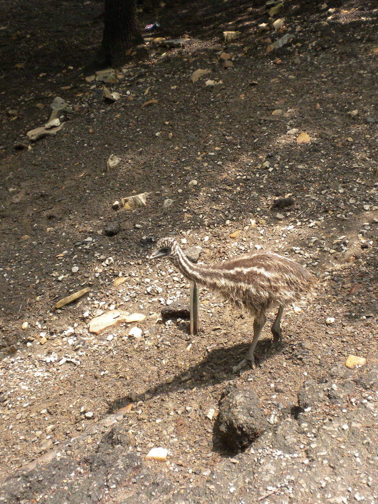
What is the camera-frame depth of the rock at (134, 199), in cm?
337.3
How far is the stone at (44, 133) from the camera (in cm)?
405.4
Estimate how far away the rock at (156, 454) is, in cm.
211.6
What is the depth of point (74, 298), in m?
2.722
